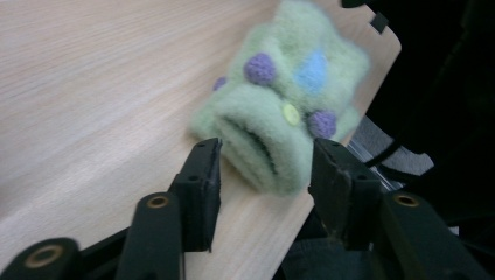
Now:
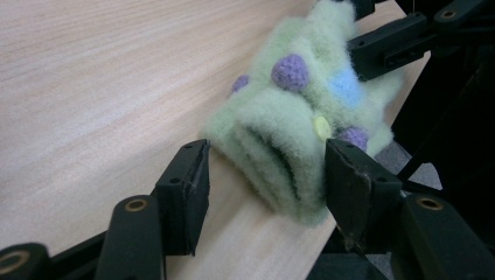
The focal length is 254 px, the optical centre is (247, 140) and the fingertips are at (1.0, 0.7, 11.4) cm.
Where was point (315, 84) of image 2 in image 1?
[281, 77]
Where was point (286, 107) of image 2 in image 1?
[257, 98]
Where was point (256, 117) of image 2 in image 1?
[230, 107]
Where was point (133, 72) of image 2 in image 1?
[126, 81]
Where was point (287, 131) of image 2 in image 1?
[258, 116]
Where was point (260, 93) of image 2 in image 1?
[235, 89]
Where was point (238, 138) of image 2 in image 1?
[219, 128]
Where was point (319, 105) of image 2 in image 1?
[286, 95]
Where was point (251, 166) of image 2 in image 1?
[232, 151]
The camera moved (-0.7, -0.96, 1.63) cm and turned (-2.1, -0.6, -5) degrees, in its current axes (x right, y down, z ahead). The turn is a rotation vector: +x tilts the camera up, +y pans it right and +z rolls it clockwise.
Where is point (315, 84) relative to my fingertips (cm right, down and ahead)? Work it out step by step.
Same point in image 1: (281, 77)
Lens distortion: small
Corrected for the turn = (281, 77) rotated by (2.1, 0.6, 5) degrees = (290, 70)
Parallax in x = 290 - 315 = -25 px
Pixels from centre = 290 - 247 = 43 px
Depth = (focal length * move right - pixels from centre * move ahead) / parallax = (254 * (-0.7) - 43 * 1.63) / (-25) = (-177.8 - 70.09) / (-25) = -247.89 / (-25) = 9.9 cm
Right of the camera = (x - centre x) * depth / focal length = (315 - 247) * 9.9 / 254 = 2.7 cm
Down from the camera = (y - centre y) * depth / focal length = (84 - 140) * 9.9 / 254 = -2.2 cm
From the fingertips = (right, down, depth) - fingertips = (2.7, -2.2, 9.9) - (1.0, 0.7, 11.4) = (1.7, -2.9, -1.5) cm
Would closing now pinch that exact spot? no
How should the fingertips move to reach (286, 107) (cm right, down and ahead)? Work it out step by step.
Same point in image 1: (257, 98)
Lens distortion: small
Corrected for the turn = (257, 98) rotated by (2.1, 0.6, 5) degrees = (264, 90)
Parallax in x = 264 - 286 = -22 px
Pixels from centre = 264 - 247 = 17 px
Depth = (focal length * move right - pixels from centre * move ahead) / parallax = (254 * (-0.7) - 17 * 1.63) / (-22) = (-177.8 - 27.71) / (-22) = -205.51 / (-22) = 9.3 cm
Right of the camera = (x - centre x) * depth / focal length = (286 - 247) * 9.3 / 254 = 1.4 cm
Down from the camera = (y - centre y) * depth / focal length = (107 - 140) * 9.3 / 254 = -1.2 cm
From the fingertips = (right, down, depth) - fingertips = (1.4, -1.2, 9.3) - (1.0, 0.7, 11.4) = (0.4, -1.9, -2.1) cm
Would closing now pinch that exact spot? no
